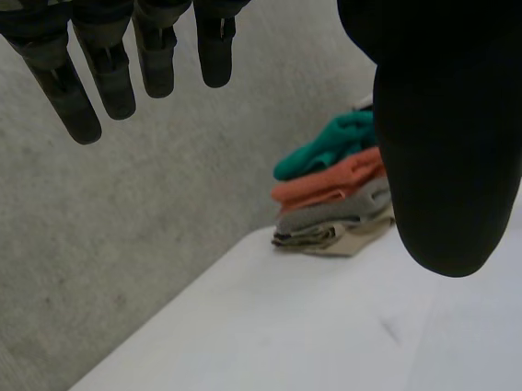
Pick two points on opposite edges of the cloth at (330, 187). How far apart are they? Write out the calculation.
Physical size ≈ 5.4 cm
Edge pixels: (324, 170), (335, 199)
Apparent size = √((335 - 324)² + (199 - 170)²) = 31 px
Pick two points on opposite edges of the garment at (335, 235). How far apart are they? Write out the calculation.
Physical size ≈ 5.4 cm
Edge pixels: (332, 224), (341, 255)
Apparent size = √((341 - 332)² + (255 - 224)²) = 32 px
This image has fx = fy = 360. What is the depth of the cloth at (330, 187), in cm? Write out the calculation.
Distance = focal length · physical size / apparent size = 360 · 5.4 / 31 = 62.7 cm
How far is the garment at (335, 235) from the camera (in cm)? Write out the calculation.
Distance = focal length · physical size / apparent size = 360 · 5.4 / 32 = 60.8 cm
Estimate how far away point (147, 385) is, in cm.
51.8
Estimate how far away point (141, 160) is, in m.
0.81
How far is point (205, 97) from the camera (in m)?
0.99
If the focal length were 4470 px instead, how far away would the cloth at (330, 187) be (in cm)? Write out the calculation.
Distance = focal length · physical size / apparent size = 4470 · 5.4 / 31 = 778.6 cm
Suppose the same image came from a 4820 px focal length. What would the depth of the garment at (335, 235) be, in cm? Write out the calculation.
Distance = focal length · physical size / apparent size = 4820 · 5.4 / 32 = 813.4 cm
